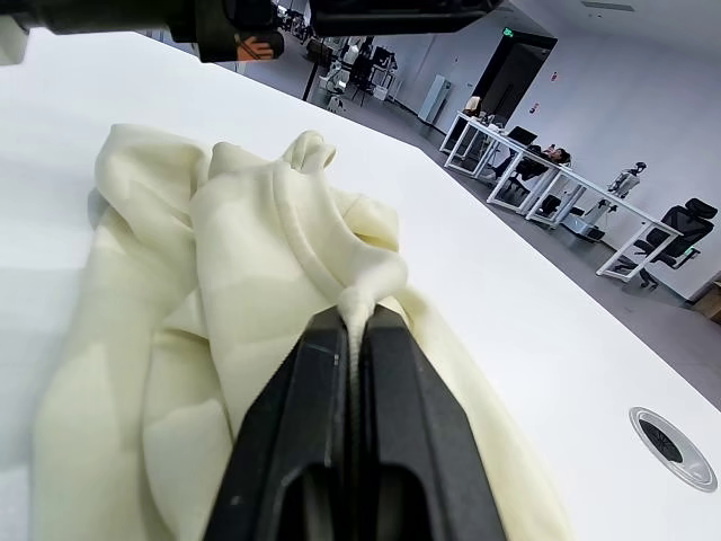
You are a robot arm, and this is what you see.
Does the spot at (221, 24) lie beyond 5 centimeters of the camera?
Yes.
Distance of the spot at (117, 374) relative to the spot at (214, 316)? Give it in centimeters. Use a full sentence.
A straight line from the spot at (214, 316) to the spot at (117, 374) would be 3.5 centimeters long.
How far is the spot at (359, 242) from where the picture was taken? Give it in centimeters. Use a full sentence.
The range from the camera to the spot at (359, 242) is 13.0 centimeters.
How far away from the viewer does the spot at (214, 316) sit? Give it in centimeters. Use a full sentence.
The spot at (214, 316) lies at roughly 11.5 centimeters from the camera.
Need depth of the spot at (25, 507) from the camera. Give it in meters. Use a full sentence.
The spot at (25, 507) lies at roughly 0.083 meters from the camera.
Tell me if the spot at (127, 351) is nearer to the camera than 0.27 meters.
Yes.
